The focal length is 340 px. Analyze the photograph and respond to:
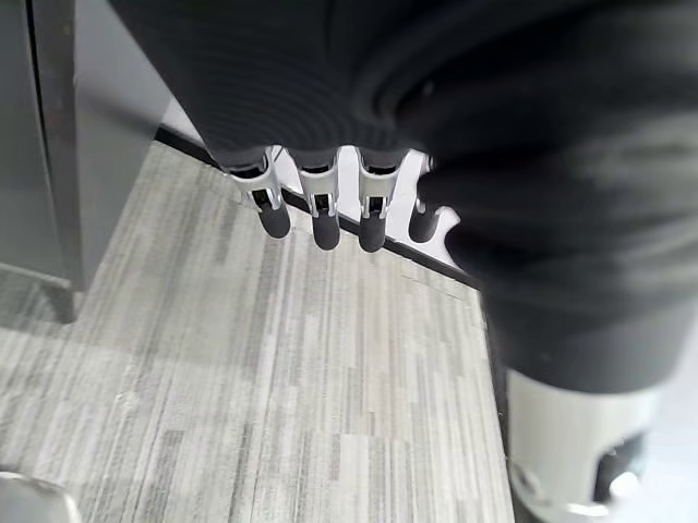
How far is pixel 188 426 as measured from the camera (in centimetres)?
55.4

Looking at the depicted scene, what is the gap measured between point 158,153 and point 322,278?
39.8 centimetres

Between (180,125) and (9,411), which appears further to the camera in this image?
(180,125)

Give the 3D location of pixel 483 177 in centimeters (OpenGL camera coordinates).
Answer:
(2.4, 2.0, -6.4)

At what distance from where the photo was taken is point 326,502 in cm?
66.4

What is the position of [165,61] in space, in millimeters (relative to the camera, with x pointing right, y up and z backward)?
(-38, 45, -69)

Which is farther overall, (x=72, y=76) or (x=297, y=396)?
(x=297, y=396)

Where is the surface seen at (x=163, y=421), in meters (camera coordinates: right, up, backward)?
(-0.301, -0.214, -0.534)

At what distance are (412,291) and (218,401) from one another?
0.568 m

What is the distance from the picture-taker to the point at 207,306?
2.022ft

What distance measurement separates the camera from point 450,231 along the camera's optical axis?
0.284 feet

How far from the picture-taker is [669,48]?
0.046 m

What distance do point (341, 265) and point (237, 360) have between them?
0.331 metres

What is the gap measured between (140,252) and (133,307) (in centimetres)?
9.4

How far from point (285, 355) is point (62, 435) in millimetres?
342

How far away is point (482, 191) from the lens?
0.066 metres

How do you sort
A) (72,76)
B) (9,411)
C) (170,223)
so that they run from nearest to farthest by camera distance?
(72,76) < (9,411) < (170,223)

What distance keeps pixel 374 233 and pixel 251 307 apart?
1.762 feet

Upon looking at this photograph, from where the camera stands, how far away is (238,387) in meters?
0.615

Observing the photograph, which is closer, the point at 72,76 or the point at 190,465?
the point at 72,76

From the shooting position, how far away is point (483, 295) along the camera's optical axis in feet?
0.288

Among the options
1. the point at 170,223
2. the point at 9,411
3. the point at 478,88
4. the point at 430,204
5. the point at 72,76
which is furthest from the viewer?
the point at 170,223

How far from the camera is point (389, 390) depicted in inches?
32.45
